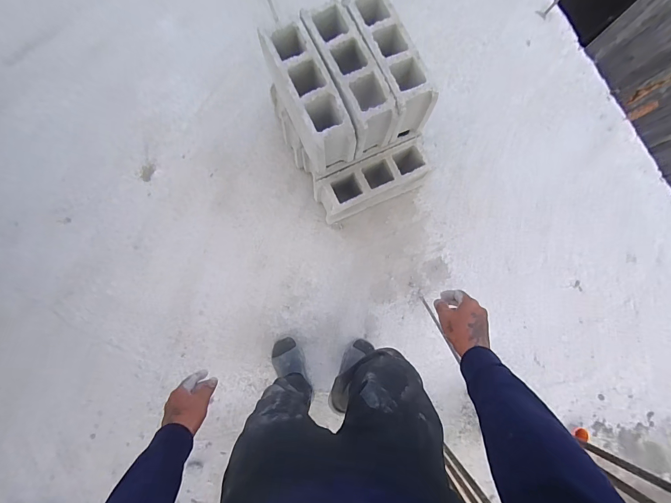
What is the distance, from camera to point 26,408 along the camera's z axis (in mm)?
1085

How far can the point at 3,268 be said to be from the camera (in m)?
1.14

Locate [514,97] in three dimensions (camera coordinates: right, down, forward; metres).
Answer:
(0.700, -0.599, 1.294)

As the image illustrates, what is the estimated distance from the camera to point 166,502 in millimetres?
396

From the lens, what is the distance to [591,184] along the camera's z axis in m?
1.26

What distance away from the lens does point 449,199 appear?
1244 millimetres

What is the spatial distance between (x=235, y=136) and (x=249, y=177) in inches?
6.67

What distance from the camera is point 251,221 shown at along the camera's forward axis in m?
1.21

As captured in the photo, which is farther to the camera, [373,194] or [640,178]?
[640,178]

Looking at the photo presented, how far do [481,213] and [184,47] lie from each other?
4.265ft

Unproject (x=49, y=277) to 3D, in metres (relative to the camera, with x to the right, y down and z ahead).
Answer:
(-0.981, 0.089, 1.138)

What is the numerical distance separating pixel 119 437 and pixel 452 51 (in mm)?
1806

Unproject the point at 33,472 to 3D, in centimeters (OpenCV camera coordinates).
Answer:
(-95.0, 69.4, 104.1)

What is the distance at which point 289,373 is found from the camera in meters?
1.06

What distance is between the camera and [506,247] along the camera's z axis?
1228 mm

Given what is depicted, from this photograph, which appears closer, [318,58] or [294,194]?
[318,58]

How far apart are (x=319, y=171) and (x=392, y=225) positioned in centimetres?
35.5

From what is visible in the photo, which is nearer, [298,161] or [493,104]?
[298,161]

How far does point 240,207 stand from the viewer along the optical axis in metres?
1.22

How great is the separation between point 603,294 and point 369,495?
4.079ft

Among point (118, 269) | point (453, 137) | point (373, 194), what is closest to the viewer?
point (373, 194)

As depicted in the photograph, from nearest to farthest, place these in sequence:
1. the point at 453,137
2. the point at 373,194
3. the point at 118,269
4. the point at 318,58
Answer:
1. the point at 318,58
2. the point at 373,194
3. the point at 118,269
4. the point at 453,137

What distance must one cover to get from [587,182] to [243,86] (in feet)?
4.46
